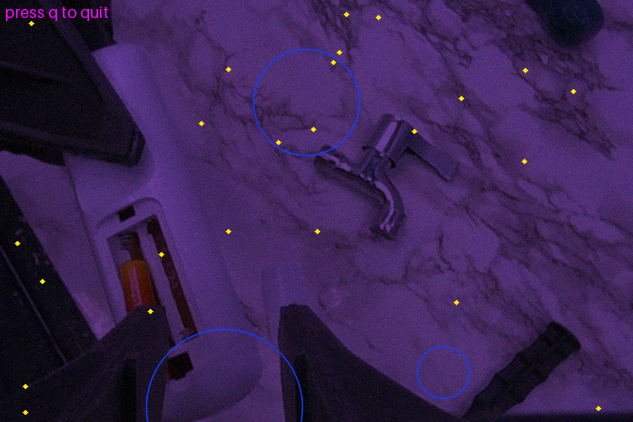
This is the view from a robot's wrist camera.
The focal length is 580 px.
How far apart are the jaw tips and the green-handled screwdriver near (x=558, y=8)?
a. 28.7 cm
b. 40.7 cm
b
